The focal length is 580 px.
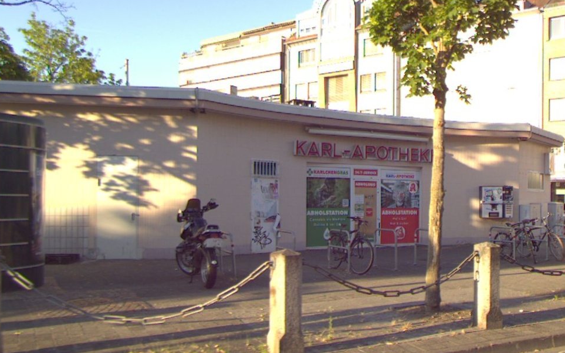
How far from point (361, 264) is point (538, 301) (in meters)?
3.94

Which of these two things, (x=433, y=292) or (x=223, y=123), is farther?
(x=223, y=123)

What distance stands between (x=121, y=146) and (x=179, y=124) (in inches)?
57.3

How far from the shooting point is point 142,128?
14.6 m

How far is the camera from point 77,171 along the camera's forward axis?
14498mm

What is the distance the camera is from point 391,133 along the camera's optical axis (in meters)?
18.1

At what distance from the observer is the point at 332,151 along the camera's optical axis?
57.0 feet

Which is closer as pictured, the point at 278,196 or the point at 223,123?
the point at 223,123

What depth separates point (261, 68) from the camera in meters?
64.2

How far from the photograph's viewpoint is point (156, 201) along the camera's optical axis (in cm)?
1460

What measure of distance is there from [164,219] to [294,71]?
4796 centimetres

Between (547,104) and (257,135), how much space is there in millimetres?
35835

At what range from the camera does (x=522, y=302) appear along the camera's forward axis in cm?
818

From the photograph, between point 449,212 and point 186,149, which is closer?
point 186,149

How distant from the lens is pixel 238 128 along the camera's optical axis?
15708 millimetres

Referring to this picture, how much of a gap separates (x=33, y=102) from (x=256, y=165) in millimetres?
5507

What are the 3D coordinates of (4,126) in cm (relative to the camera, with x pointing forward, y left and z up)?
(953, 423, 73)

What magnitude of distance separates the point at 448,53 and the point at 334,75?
50224 mm

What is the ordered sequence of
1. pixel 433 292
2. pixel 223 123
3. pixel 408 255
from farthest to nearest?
pixel 223 123 > pixel 408 255 > pixel 433 292

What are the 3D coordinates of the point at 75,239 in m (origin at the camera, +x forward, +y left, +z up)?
(14.43, 4.87, -1.45)

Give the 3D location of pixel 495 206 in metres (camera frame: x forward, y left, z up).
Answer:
(18.84, -7.21, -0.98)

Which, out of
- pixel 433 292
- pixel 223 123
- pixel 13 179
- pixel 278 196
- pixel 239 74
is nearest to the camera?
pixel 433 292

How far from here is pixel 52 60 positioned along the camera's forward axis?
96.5 feet
